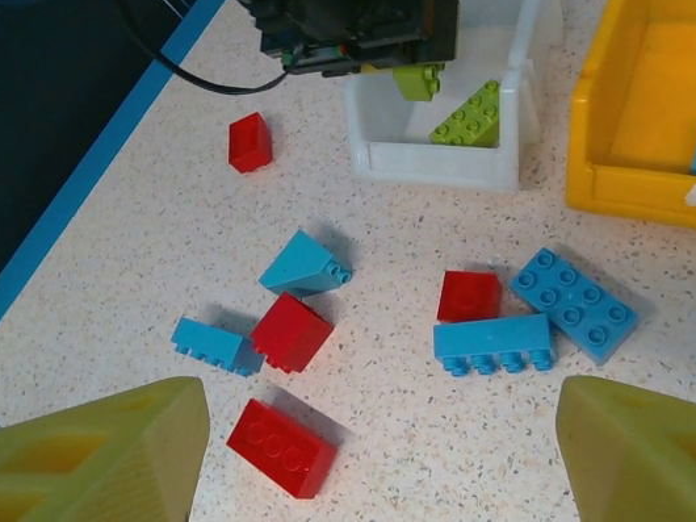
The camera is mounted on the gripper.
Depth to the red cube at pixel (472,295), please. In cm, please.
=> 30.4 centimeters
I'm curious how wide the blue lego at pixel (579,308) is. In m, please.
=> 0.031 meters
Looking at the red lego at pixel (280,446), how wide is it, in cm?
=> 3.4 centimeters
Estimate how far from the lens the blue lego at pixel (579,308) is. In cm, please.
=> 27.9 centimeters
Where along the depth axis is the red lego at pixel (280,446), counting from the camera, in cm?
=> 30.8 centimeters
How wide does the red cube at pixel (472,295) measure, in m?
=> 0.036 meters
